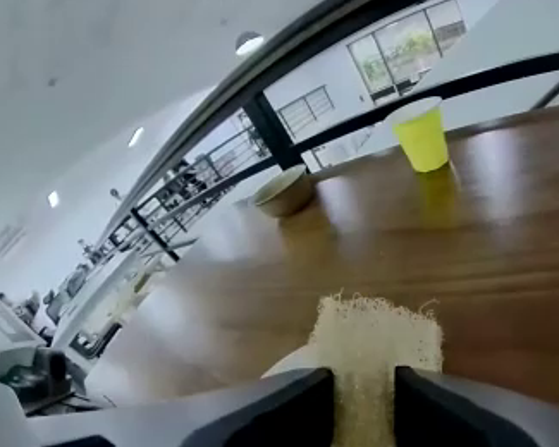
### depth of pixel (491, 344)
10.4 cm

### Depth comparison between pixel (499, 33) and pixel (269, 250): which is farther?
pixel (499, 33)

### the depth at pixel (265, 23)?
414.8 cm

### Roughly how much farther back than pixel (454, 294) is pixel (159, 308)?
34.4 cm

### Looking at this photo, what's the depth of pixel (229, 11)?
386.8 cm

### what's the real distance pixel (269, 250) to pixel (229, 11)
507.1 cm

